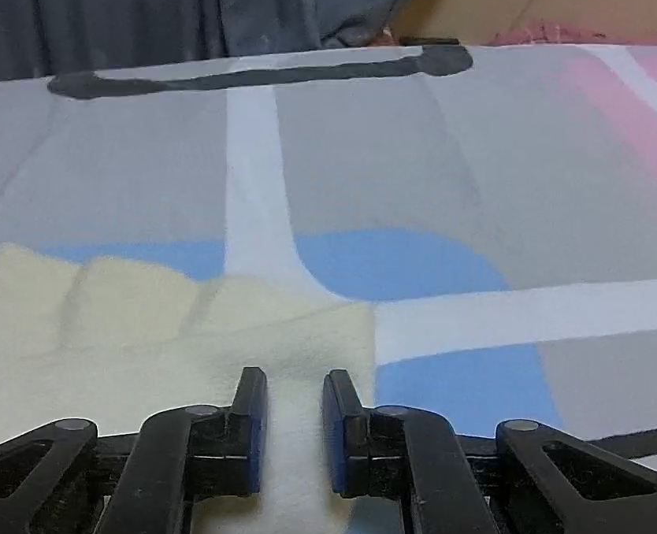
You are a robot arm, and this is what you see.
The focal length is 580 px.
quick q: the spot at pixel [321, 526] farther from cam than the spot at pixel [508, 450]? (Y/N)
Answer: Y
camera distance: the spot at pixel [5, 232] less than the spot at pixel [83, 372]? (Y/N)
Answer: N
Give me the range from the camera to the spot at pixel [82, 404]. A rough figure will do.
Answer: Approx. 154 millimetres
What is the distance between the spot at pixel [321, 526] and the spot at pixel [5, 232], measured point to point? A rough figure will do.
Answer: Approx. 179 millimetres
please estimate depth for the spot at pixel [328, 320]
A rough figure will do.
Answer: Approx. 174 millimetres
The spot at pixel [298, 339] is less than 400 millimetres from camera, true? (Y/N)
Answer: Y
